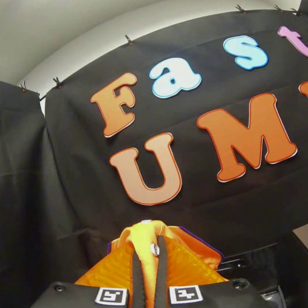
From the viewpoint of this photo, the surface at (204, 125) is 76.0 centimeters away.
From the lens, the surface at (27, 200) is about 68.1 centimeters away.
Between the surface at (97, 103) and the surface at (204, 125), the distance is 62.5 centimeters.
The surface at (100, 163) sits 95.7 centimeters from the camera.
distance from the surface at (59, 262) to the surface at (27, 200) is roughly 37.1 centimeters
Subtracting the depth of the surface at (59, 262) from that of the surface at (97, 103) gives 36.4 centimeters.
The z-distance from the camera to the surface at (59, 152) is 99.6 centimeters.
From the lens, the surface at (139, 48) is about 95.3 centimeters away.
